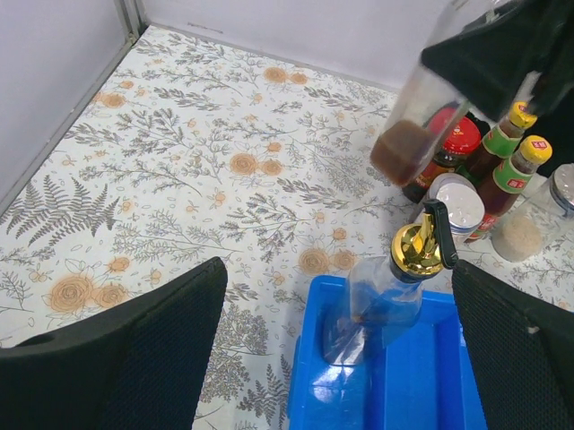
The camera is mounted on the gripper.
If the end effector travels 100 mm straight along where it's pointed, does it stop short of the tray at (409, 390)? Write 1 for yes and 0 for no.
0

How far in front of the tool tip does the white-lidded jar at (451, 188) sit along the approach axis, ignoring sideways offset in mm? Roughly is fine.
Estimated 212 mm.

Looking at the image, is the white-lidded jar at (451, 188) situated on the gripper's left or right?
Looks like right.

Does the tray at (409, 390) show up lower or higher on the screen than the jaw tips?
The tray at (409, 390) is lower in the picture.

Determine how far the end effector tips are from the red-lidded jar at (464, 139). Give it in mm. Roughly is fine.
My estimate: 382 mm.

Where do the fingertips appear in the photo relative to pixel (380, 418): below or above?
In the photo, the fingertips are above pixel (380, 418).

